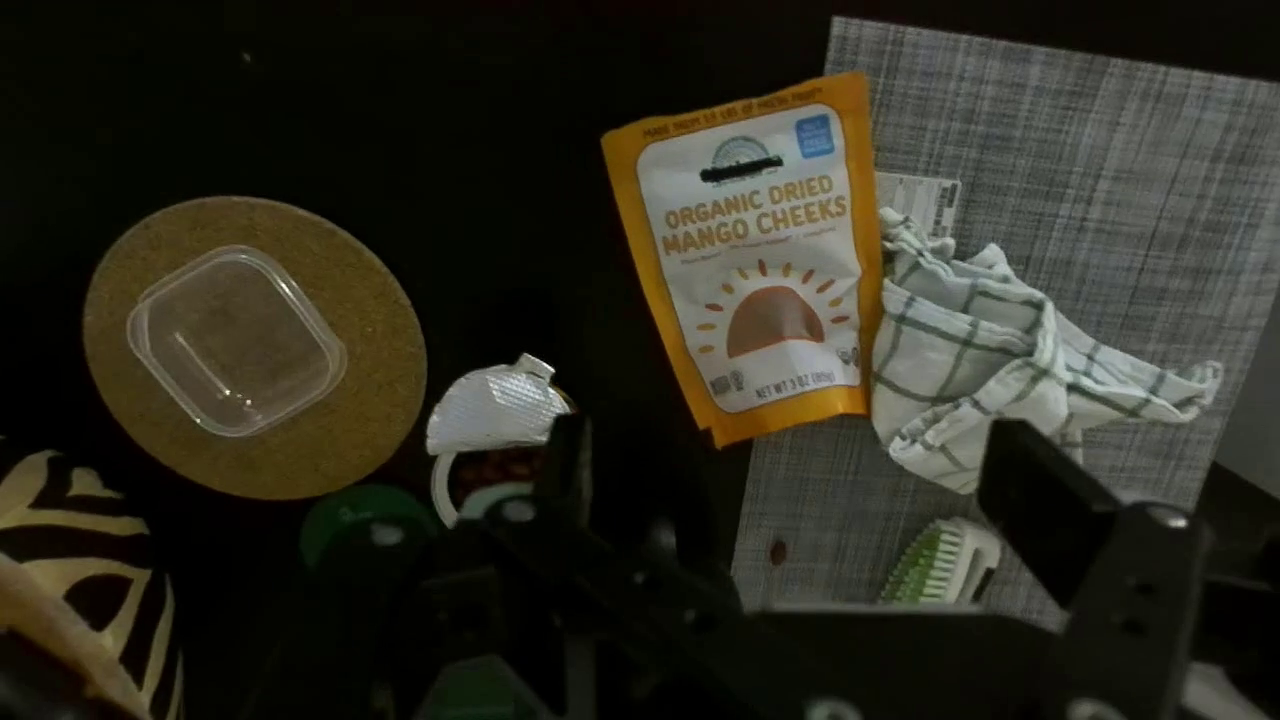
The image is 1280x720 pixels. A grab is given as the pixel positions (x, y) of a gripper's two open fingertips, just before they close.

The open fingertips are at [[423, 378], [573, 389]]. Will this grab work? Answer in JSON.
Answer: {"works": true}

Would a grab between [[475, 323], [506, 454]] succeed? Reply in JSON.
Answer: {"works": true}

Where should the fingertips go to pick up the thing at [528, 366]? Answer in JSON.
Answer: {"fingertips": [[470, 332], [527, 450]]}

